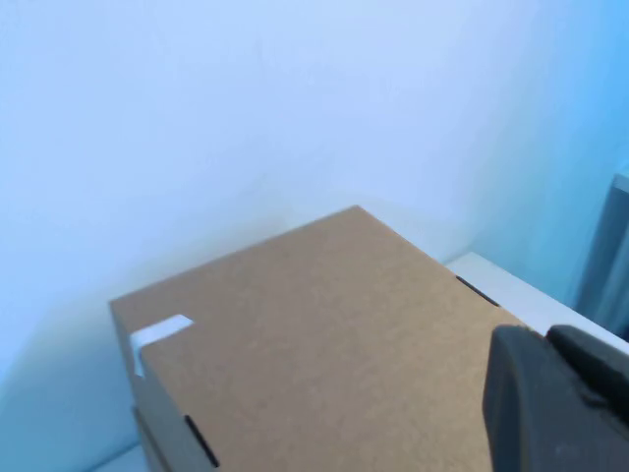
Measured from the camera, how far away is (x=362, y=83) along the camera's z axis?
2.253 ft

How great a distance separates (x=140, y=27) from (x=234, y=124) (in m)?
0.134

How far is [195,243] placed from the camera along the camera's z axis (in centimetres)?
64.4

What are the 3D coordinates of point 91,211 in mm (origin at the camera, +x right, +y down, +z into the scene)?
(-206, -28, 552)

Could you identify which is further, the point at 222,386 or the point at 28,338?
the point at 28,338

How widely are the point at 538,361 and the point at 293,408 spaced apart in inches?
13.60

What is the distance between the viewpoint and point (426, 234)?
0.919 meters

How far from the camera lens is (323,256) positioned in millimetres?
569

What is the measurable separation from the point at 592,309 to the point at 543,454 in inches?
60.09

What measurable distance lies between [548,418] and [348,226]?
20.67 inches

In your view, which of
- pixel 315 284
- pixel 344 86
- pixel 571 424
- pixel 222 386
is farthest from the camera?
pixel 344 86

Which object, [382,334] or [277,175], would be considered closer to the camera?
[382,334]

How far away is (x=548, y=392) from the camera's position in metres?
0.091

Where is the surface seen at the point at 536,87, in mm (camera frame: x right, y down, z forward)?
(331, -234, 909)

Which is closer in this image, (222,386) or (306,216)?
(222,386)

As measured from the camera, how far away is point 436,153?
0.839m

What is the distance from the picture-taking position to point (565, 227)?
3.953 feet

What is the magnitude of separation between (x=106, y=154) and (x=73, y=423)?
1.030 ft

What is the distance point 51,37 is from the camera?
464mm

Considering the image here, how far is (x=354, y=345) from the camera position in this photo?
18.70 inches

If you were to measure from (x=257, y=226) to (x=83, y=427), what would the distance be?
0.971 feet

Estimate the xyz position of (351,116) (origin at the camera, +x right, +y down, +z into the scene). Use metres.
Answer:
(0.041, -0.147, 0.701)

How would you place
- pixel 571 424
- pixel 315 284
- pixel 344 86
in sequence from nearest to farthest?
pixel 571 424 → pixel 315 284 → pixel 344 86
